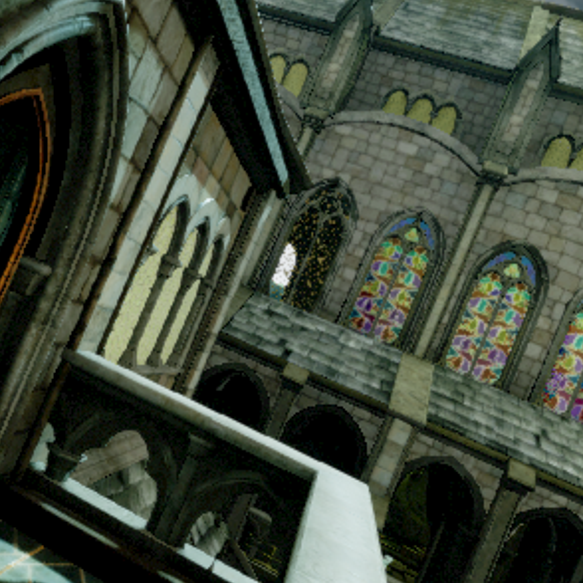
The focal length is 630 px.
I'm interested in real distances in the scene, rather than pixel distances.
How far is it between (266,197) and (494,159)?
14221 mm

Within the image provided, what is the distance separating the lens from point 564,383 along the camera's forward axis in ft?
120

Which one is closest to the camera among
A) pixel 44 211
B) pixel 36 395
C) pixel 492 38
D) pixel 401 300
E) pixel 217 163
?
pixel 44 211

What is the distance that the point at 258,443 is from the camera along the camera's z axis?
4.36 m

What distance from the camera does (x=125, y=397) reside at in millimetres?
4541

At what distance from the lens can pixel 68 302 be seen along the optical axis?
164 inches

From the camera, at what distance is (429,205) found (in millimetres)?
21596

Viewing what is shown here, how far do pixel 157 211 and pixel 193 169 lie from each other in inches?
43.3

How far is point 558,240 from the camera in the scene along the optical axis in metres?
21.2

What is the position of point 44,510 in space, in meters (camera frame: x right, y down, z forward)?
(-1.74, 1.54, 4.25)

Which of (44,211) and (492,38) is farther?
(492,38)

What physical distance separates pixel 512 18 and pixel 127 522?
29934mm

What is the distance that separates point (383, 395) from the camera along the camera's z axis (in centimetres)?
1840

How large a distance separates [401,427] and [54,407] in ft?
45.8

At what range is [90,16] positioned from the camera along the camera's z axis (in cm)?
328

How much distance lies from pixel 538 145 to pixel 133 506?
72.9ft

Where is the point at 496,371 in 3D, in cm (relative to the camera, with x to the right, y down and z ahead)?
(1049, 421, 3665)

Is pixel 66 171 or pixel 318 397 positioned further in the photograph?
pixel 318 397

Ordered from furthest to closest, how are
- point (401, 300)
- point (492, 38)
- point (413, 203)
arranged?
point (401, 300) > point (492, 38) > point (413, 203)

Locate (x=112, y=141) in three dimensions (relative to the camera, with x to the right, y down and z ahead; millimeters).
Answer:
(-1186, -984, 3985)

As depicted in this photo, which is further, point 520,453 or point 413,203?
point 413,203

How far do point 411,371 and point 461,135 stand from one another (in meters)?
10.3

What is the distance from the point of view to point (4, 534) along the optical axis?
4.10 metres
